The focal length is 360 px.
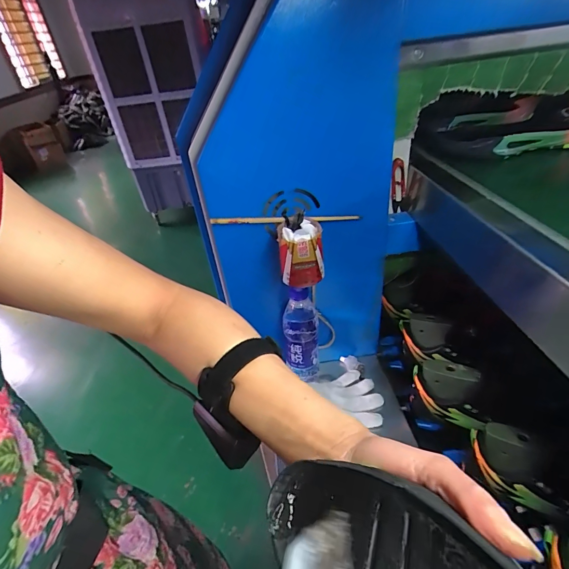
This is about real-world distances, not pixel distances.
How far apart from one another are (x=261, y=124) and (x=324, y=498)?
2.069ft

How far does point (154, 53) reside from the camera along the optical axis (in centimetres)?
239.6

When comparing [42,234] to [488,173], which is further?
[488,173]

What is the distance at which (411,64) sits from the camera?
481mm

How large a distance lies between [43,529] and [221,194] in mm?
730

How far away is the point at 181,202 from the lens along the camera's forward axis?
2.777 meters

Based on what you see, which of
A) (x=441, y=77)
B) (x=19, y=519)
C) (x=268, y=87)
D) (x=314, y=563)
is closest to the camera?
(x=19, y=519)

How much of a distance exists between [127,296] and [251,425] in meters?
0.143

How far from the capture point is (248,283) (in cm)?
62.9

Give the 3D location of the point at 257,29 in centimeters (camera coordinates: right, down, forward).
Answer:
(-3.5, -33.8, 47.4)

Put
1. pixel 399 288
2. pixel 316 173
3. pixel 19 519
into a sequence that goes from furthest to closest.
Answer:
pixel 399 288, pixel 316 173, pixel 19 519

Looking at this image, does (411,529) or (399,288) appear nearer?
(411,529)

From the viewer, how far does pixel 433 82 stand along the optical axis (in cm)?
48.6

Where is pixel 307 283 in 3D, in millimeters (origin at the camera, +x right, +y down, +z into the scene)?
(35, -1, 539)

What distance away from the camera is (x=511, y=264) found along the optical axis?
0.568 meters

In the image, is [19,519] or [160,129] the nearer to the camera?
[19,519]

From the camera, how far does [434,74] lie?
18.98 inches

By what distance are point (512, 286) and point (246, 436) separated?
1.752 feet

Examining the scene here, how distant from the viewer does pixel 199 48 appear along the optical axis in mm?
2275

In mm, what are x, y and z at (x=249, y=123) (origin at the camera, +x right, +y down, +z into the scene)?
(-67, -309, 686)

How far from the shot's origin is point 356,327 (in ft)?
2.314

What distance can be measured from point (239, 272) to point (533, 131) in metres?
0.503

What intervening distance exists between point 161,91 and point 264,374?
2.732 meters
